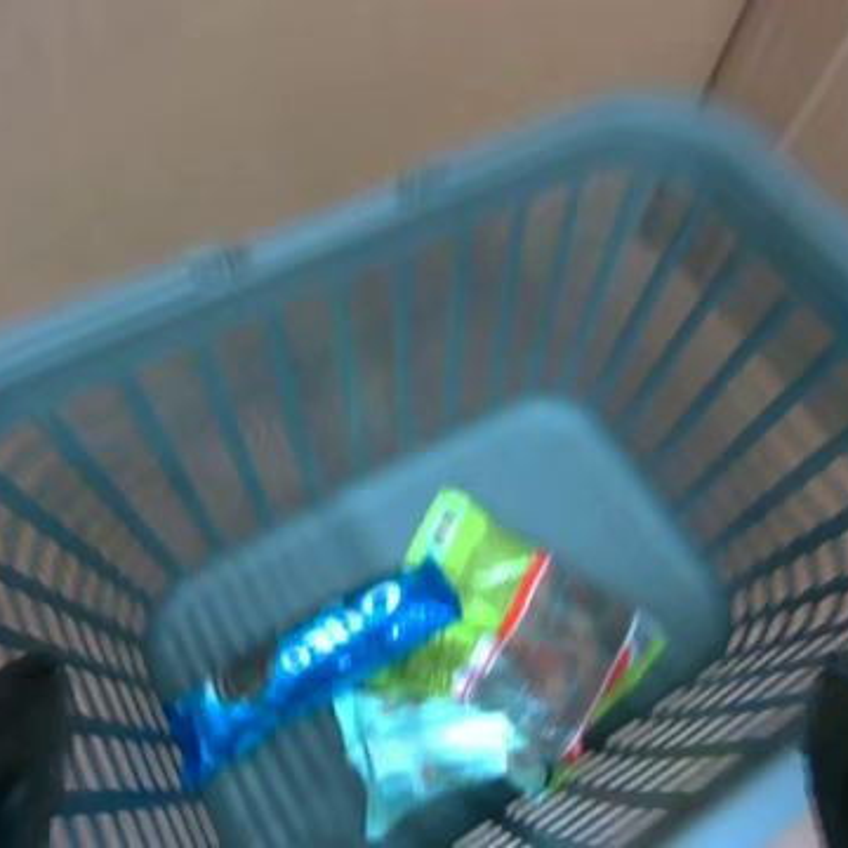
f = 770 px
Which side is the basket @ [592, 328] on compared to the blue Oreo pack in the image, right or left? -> right
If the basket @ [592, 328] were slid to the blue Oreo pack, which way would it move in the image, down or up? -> down
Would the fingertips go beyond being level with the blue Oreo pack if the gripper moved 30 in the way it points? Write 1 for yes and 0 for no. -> 1
